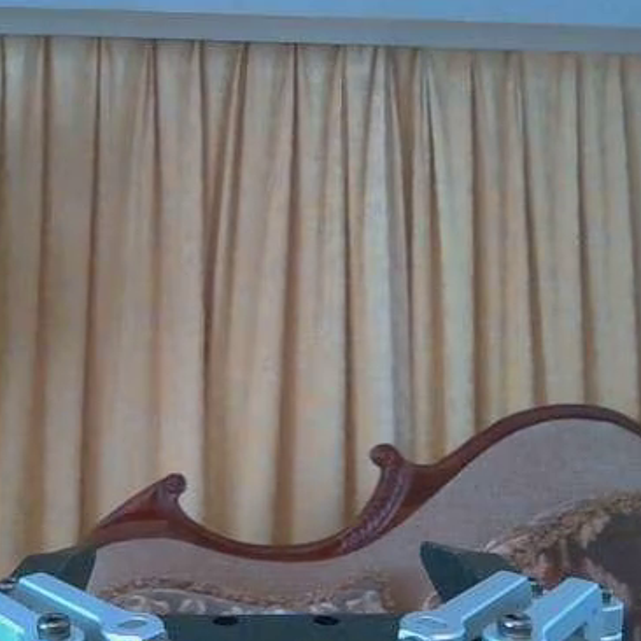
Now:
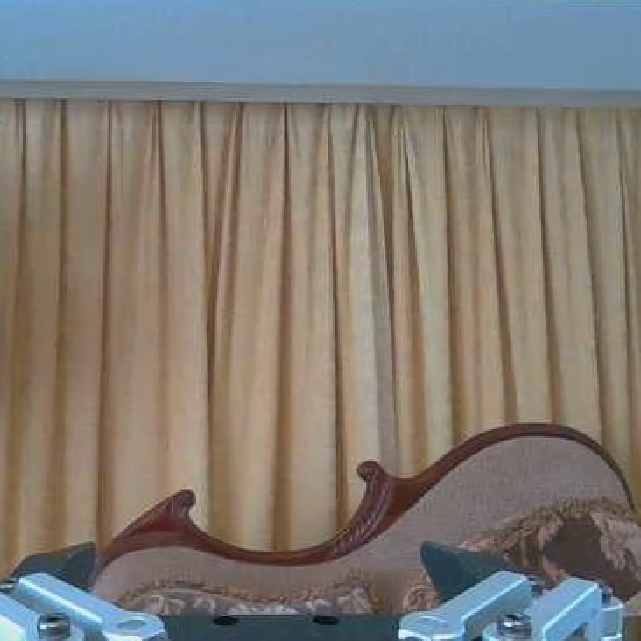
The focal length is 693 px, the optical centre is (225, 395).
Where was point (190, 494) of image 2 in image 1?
[180, 479]
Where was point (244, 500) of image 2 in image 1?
[242, 485]
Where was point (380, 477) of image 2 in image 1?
[397, 462]
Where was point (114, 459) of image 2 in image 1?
[99, 439]
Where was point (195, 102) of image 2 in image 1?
[194, 41]
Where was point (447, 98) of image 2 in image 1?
[474, 40]
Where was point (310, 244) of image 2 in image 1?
[321, 202]
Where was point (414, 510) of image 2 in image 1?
[434, 501]
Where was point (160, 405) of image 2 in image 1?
[151, 379]
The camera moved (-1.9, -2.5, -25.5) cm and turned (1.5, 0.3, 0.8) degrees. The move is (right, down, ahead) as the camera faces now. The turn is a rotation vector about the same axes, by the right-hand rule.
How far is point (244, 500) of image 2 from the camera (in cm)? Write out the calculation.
Match in image 1: (242, 485)
Lens distortion: small
Corrected for the turn = (242, 485) rotated by (-1.5, -0.3, -0.8) degrees = (240, 503)
Disparity in x = 240 - 244 = -4 px, too small to triangulate
Depth ~ 258.2 cm
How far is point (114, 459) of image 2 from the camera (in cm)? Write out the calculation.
Match in image 1: (99, 439)
Lens distortion: small
Corrected for the turn = (99, 439) rotated by (-1.5, -0.3, -0.8) degrees = (96, 459)
Disparity in x = 96 - 114 = -18 px
Pixels from centre = 96 - 225 = -129 px
Depth = (focal length * move right - pixels from centre * move ahead) / disparity = (693 * (-1.9) - (-129) * (-25.5)) / (-18) = (-1316.7 - 3289.5) / (-18) = -4606.2 / (-18) = 255.9 cm
